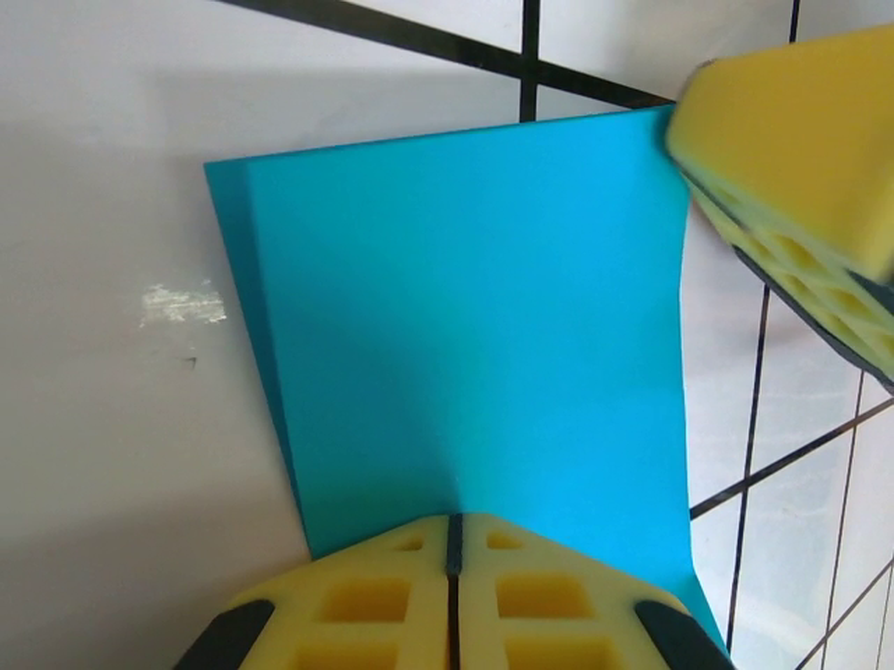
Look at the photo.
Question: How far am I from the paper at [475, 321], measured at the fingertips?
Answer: 3.7 cm

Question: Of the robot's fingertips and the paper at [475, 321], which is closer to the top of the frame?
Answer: the paper at [475, 321]

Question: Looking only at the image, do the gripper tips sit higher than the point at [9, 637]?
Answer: yes

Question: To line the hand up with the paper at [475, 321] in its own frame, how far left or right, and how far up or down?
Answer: right by 0.4 cm, then up by 3.5 cm

